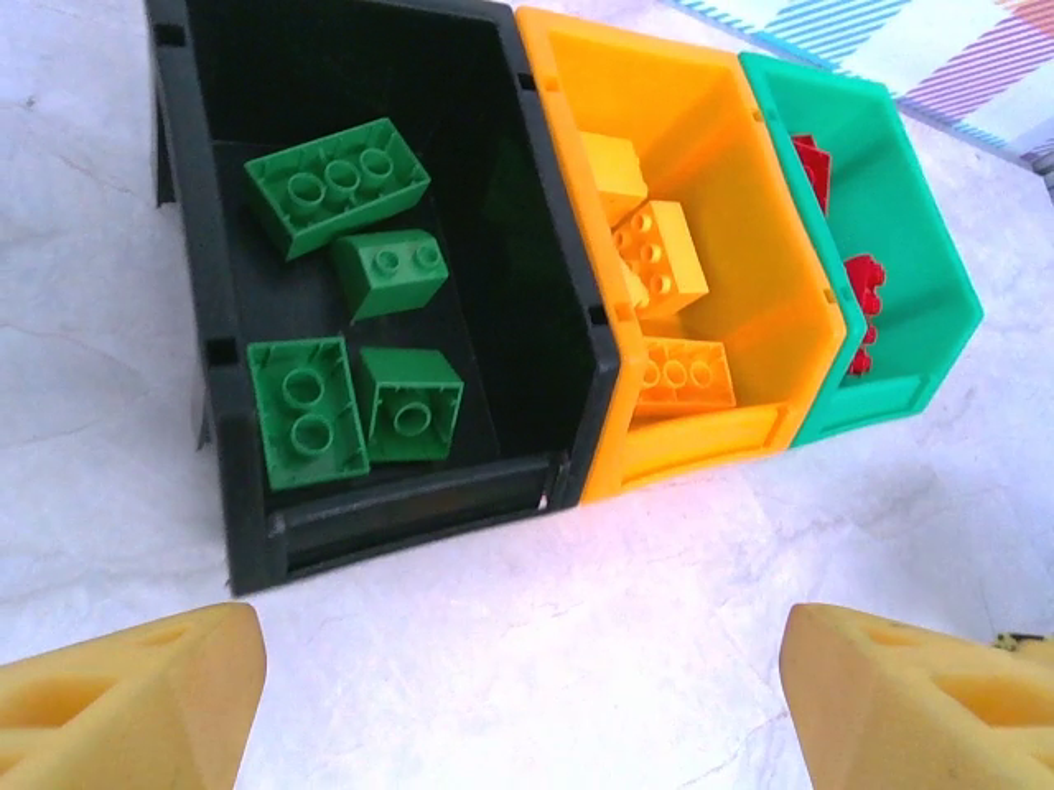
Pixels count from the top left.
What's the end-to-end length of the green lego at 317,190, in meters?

0.064 m

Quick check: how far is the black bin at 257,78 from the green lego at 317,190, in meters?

0.042 m

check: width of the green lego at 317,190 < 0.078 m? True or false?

true

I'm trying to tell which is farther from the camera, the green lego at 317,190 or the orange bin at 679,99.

the orange bin

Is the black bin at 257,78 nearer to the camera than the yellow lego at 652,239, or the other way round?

the black bin

